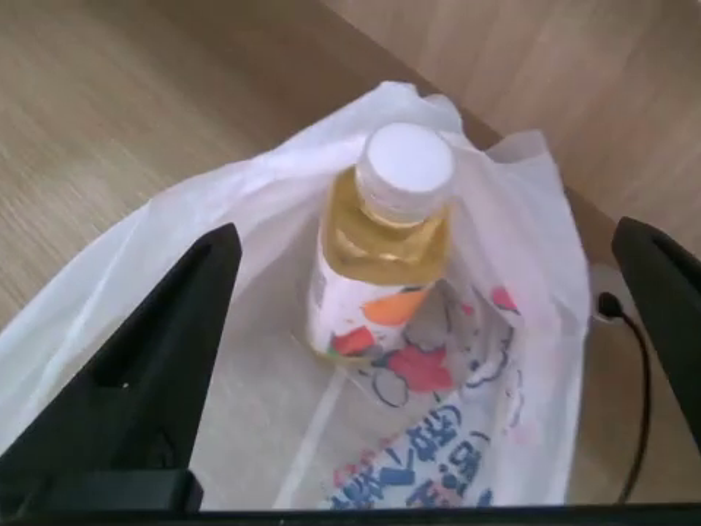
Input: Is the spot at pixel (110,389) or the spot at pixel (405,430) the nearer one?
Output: spot at pixel (110,389)
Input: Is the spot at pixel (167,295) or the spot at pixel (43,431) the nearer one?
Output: spot at pixel (43,431)
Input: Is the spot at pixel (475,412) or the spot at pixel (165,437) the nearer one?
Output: spot at pixel (165,437)
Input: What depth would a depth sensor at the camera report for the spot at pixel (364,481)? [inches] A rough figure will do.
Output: 11
